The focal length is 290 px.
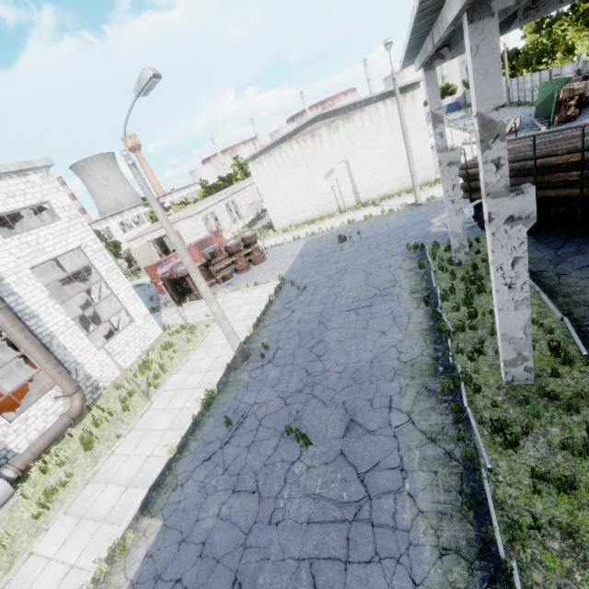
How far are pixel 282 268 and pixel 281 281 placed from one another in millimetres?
2544

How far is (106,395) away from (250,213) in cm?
3831

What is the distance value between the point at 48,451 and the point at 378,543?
14287mm

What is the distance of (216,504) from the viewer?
7.68m

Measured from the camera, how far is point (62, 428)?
1273 centimetres

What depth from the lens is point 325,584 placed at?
5.49 metres

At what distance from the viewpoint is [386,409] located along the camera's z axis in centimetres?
820

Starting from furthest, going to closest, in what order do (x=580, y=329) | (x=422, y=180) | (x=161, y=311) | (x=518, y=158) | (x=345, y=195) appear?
(x=345, y=195) > (x=422, y=180) > (x=161, y=311) > (x=518, y=158) > (x=580, y=329)

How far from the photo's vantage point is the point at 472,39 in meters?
4.49

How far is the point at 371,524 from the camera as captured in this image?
6035 mm

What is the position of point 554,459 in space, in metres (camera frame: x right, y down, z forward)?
(5.13, 3.26, 5.81)

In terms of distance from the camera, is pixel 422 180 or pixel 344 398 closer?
pixel 344 398

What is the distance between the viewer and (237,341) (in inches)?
496

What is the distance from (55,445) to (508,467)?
54.5ft

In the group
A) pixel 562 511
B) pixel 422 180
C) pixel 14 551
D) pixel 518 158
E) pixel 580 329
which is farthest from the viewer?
pixel 422 180

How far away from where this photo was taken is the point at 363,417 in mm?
8195

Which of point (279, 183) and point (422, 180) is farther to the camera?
point (279, 183)

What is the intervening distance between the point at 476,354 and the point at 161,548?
32.2 ft

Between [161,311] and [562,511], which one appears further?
[161,311]

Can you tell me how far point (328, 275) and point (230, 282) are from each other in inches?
373

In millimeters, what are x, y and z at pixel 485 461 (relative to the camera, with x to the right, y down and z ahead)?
(3954, 3459, 6098)

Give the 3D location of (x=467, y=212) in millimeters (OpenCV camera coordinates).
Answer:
(10539, -5004, 17891)

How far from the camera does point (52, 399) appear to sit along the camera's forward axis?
13672 mm
